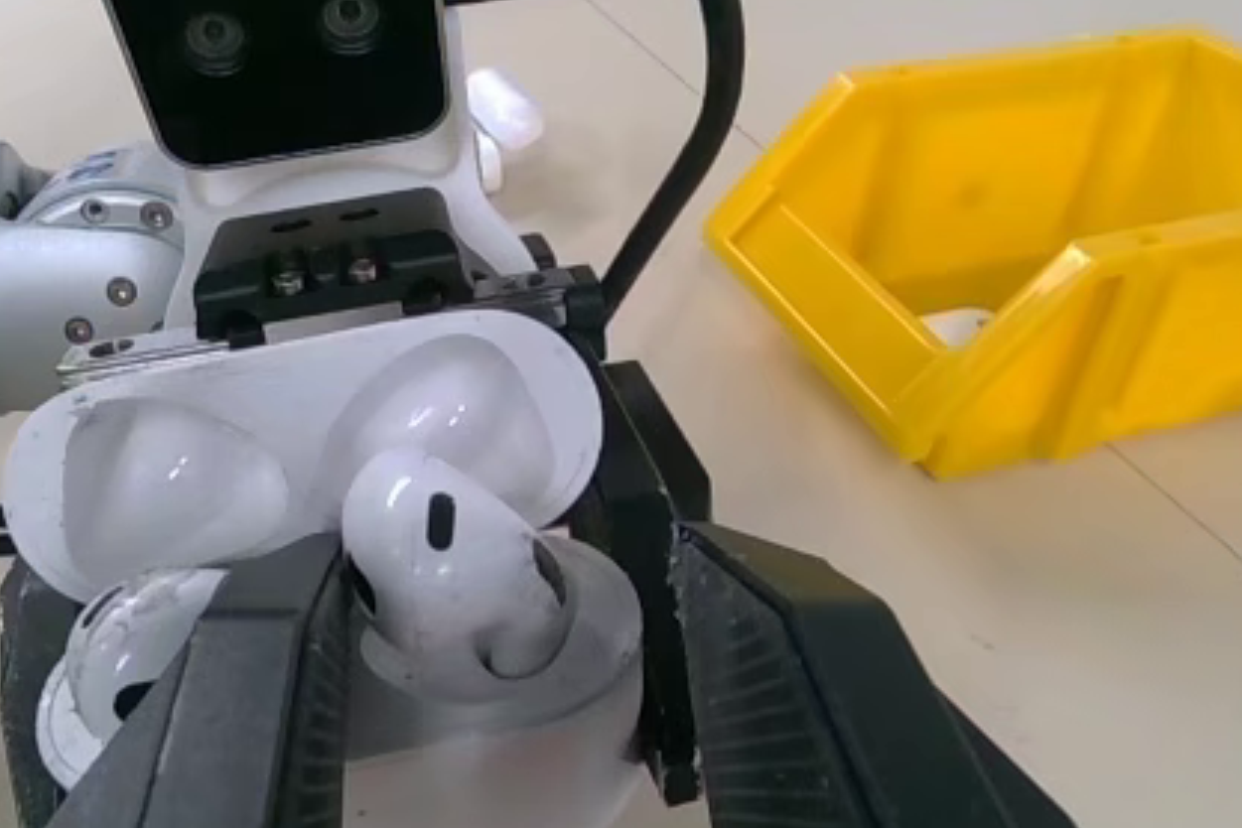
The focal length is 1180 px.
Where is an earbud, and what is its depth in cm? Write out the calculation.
Position in the image: (460, 585)
Edge pixels: (434, 460), (481, 694)
Span in pixels = √((481 − 434)² + (694 − 460)²) = 239 px
Physical span ≈ 2.1 cm
Depth = focal length × physical span / span in pixels = 1180 × 2.1 / 239 = 10.4 cm
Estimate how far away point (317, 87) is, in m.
0.153
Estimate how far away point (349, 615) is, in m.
0.099
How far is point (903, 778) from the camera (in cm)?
6.4
